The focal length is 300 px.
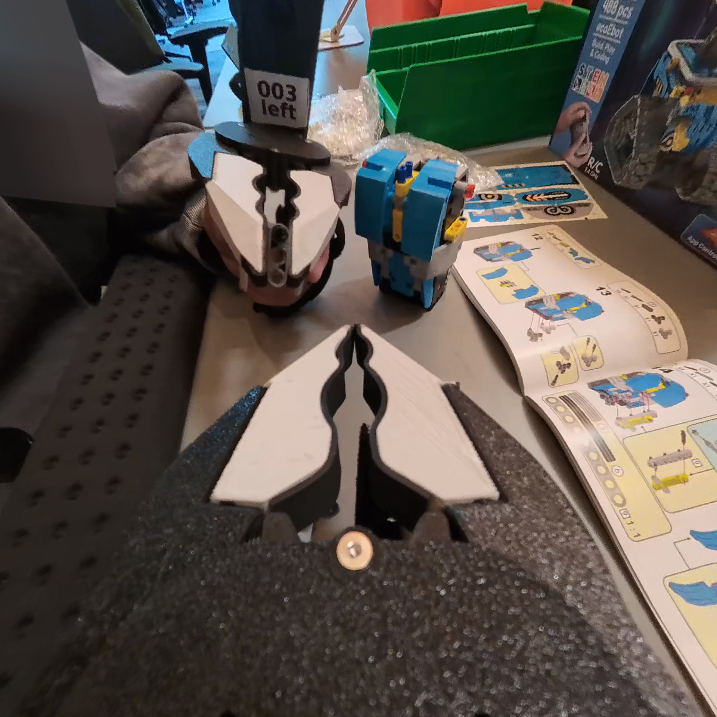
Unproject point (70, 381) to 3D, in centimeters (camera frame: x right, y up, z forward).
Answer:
(-22.4, -1.8, 23.4)

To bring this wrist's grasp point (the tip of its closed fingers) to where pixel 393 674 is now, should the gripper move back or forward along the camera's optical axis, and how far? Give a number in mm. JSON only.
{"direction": "back", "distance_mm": 113}

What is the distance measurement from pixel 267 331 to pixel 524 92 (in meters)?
0.45

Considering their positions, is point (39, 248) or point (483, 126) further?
point (483, 126)

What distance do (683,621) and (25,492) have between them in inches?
14.65

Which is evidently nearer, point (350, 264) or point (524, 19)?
point (350, 264)

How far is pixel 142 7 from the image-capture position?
9.242 feet

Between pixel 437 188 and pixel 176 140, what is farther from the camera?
pixel 176 140

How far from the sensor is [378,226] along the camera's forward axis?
0.684ft

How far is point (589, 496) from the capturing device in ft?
0.58

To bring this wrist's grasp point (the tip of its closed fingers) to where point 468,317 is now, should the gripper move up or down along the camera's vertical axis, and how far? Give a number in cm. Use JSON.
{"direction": "up", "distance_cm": 2.1}

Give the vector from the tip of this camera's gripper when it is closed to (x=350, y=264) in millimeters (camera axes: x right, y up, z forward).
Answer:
(-7, 85, 166)

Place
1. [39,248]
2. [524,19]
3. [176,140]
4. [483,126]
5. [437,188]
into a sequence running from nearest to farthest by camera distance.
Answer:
[437,188]
[39,248]
[176,140]
[483,126]
[524,19]

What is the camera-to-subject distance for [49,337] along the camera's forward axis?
0.25 m

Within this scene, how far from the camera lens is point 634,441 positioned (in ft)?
0.60

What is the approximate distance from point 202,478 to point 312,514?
0.088 feet

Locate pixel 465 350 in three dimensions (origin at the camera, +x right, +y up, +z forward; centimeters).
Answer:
(8.8, 0.7, 24.8)

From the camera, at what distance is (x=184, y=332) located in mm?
264

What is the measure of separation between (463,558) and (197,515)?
0.05 metres

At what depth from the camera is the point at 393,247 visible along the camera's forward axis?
22.7 centimetres

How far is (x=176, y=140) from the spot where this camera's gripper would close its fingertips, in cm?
28.1

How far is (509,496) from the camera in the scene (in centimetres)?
6.4

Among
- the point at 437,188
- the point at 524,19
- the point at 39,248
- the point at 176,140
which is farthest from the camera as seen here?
the point at 524,19

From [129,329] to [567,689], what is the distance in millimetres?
323

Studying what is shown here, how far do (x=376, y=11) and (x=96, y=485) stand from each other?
0.94 meters

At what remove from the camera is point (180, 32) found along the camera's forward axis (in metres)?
1.05

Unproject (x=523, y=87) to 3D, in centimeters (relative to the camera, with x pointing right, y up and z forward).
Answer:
(21.0, 34.5, 38.4)
